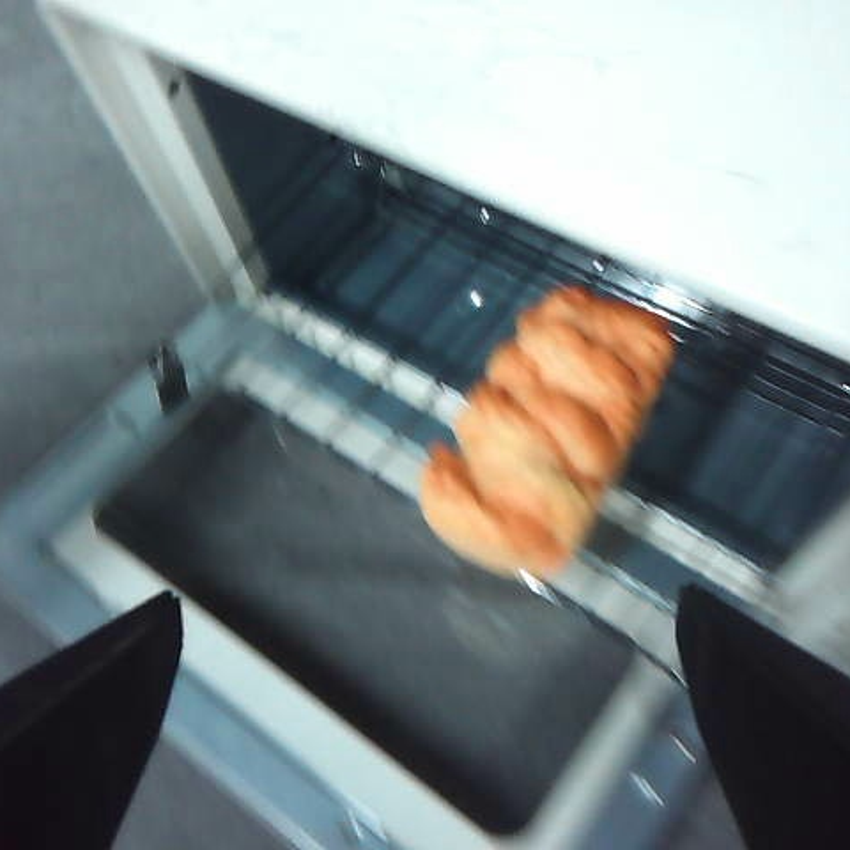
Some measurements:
Q: Guess how far the oven is from the lens. [centimetres]
A: 33.0 centimetres
Q: Is the oven on the left or right of the gripper as seen in the photo?
A: left
Q: In the hand cam, gripper up or down to aim squarely at the oven?
A: down
